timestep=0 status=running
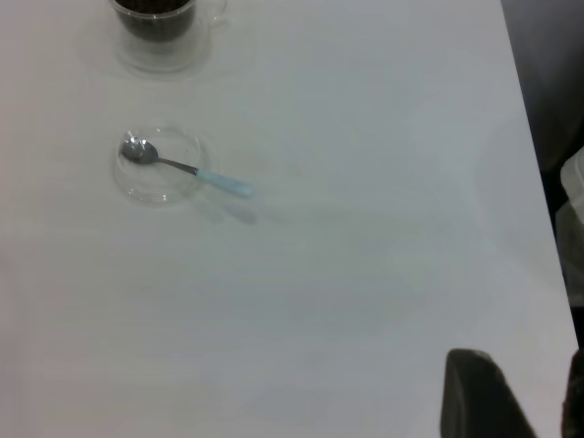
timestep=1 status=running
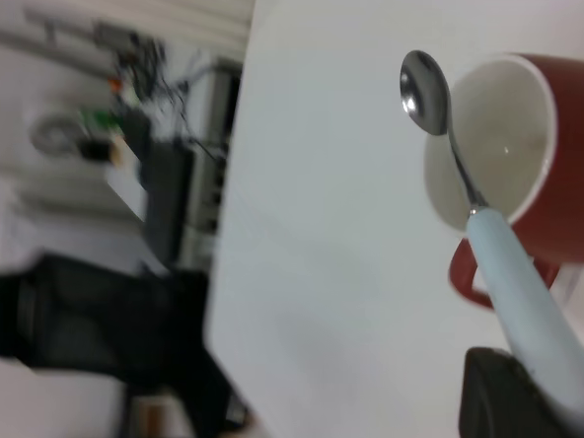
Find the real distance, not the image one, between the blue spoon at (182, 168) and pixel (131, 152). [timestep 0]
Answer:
1.9 inches
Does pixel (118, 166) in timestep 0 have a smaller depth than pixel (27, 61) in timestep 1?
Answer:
Yep
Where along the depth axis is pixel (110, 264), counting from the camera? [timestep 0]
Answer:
19.8 inches
